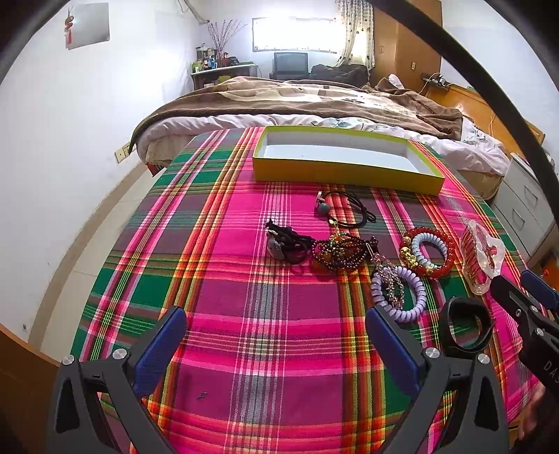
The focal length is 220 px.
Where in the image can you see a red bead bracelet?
[440, 248]

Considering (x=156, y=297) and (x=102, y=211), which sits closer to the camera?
(x=156, y=297)

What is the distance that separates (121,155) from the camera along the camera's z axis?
3.735ft

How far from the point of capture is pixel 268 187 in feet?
0.872

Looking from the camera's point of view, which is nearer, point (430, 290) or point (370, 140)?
point (430, 290)

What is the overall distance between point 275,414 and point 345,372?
0.054 meters

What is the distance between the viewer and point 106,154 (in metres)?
0.998

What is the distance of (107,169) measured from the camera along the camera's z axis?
1041mm

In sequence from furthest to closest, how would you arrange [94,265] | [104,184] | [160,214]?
[104,184] → [94,265] → [160,214]

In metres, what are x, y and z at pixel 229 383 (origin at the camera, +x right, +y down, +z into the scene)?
(-0.031, 0.091, 0.117)

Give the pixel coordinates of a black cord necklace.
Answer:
[349, 206]

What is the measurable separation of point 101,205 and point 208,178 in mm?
1293

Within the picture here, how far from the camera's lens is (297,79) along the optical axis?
6.751ft

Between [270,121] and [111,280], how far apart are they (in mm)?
695

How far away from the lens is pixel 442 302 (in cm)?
14.8

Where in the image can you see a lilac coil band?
(420, 295)

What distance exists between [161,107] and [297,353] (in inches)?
38.25

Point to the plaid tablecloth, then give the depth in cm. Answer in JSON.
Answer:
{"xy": [245, 297], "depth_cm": 16.3}

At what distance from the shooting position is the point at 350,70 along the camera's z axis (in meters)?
1.817

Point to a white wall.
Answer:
[70, 157]

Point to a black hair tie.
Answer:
[287,243]

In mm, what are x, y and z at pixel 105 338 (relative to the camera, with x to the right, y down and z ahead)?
(-149, 82, 128)

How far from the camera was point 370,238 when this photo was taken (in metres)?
0.203
